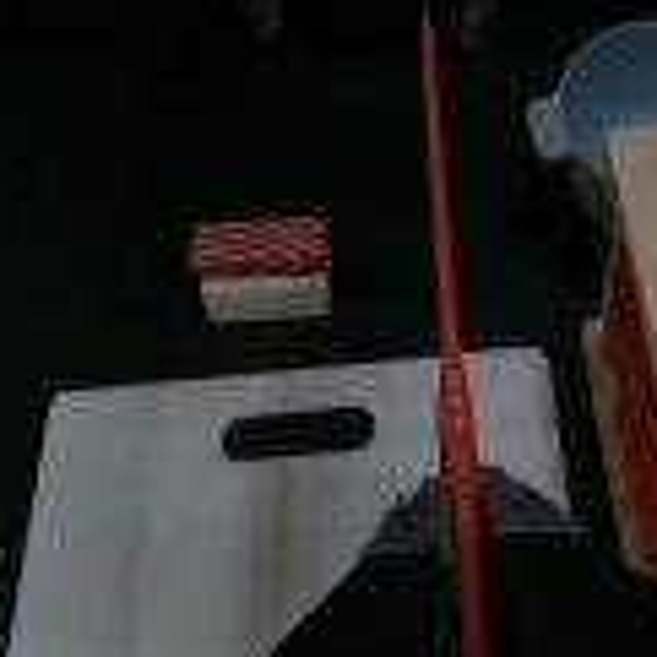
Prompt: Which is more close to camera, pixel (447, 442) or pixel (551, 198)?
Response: pixel (447, 442)

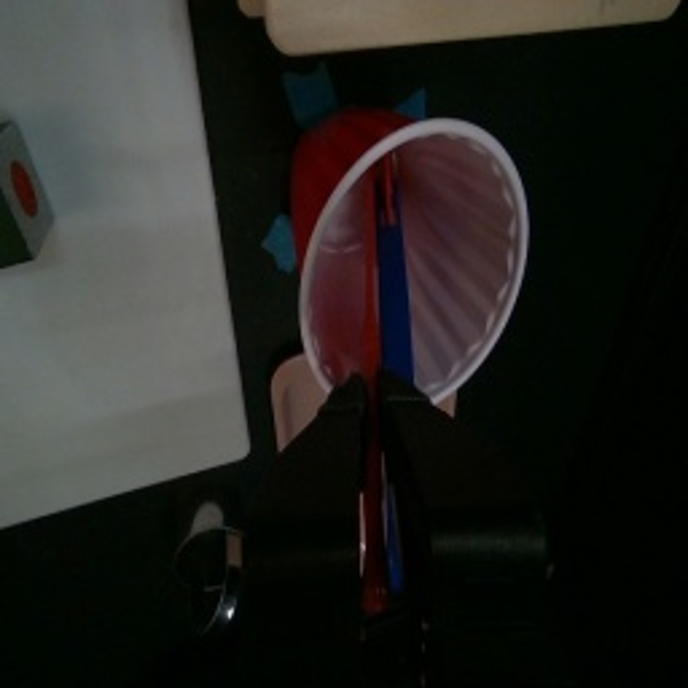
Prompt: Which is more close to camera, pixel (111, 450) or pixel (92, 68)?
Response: pixel (92, 68)

